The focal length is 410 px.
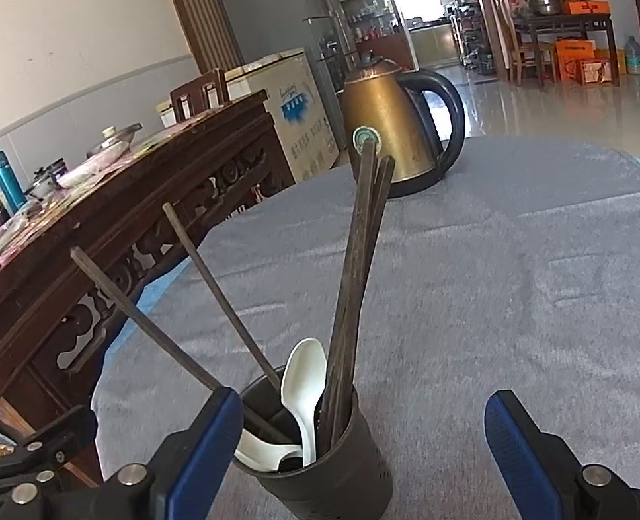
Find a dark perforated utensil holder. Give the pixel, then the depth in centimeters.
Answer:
(330, 486), 18.8 centimeters

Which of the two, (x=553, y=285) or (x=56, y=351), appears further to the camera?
(x=56, y=351)

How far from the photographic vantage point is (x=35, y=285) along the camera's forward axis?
450 mm

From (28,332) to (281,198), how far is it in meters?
0.528

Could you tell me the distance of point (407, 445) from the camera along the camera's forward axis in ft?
0.892

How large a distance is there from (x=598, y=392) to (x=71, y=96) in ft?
6.648

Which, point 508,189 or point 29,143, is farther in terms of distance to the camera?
point 29,143

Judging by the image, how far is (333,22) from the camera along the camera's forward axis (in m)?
3.230

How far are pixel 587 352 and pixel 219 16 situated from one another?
3246 millimetres

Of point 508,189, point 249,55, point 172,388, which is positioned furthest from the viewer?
point 249,55

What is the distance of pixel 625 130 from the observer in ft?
6.541

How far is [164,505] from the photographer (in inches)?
2.77

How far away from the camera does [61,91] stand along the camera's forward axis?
143.4cm

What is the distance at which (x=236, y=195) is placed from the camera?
935mm

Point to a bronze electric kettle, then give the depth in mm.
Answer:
(393, 123), 583 mm

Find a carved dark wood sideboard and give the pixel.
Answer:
[94, 249]

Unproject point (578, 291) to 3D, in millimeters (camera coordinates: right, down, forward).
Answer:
(246, 28, 332)

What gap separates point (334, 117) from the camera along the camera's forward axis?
2905mm

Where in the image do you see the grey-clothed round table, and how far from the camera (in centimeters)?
[552,295], 34.2 centimeters

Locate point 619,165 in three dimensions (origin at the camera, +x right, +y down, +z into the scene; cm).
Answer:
(46.4, -15.8, 50.0)

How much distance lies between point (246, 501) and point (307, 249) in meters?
0.370
